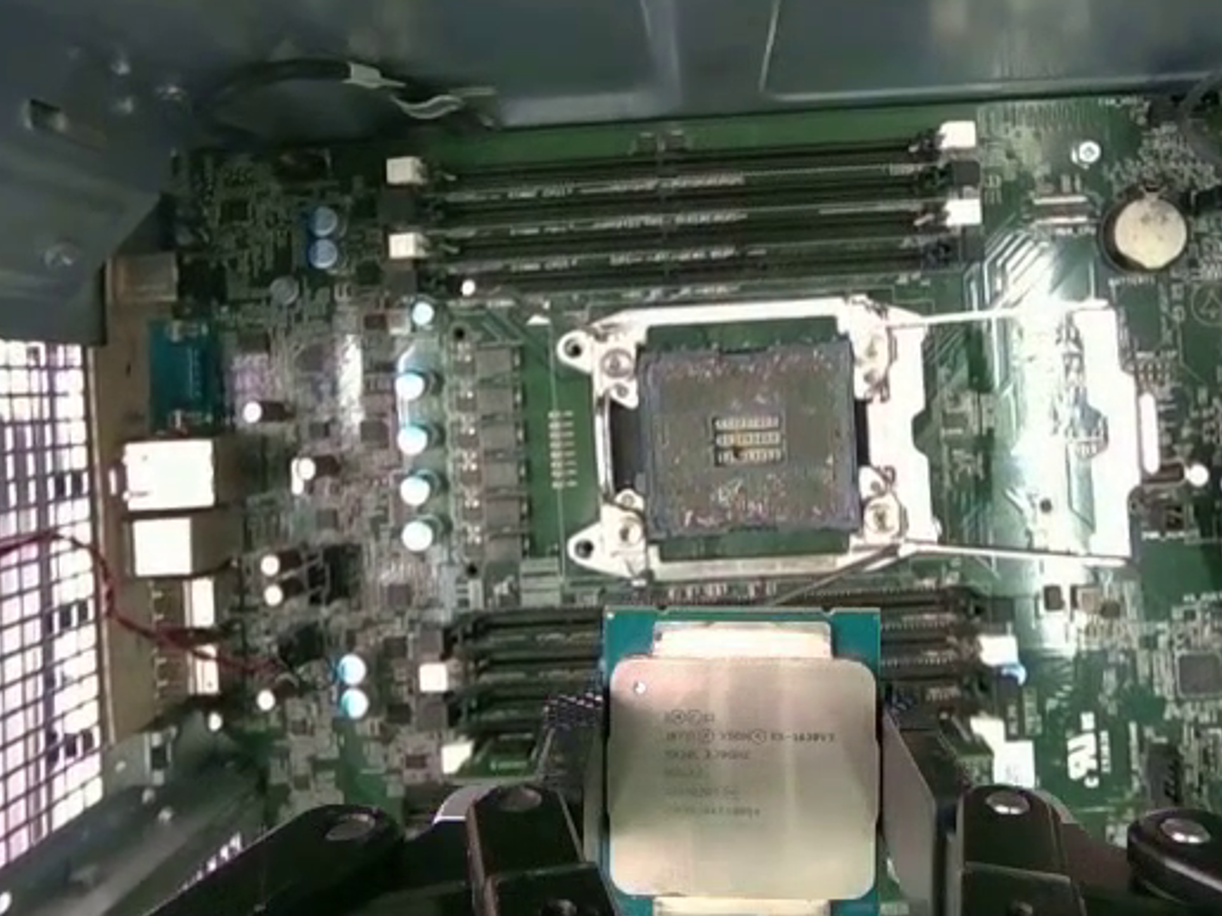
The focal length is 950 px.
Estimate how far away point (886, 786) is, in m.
0.145
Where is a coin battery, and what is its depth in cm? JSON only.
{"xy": [1147, 229], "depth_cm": 25.6}
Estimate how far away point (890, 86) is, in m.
0.254
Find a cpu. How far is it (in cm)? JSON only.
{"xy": [739, 753], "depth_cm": 15.0}
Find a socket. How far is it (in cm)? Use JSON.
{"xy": [739, 433], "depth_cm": 26.0}
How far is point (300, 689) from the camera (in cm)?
26.3
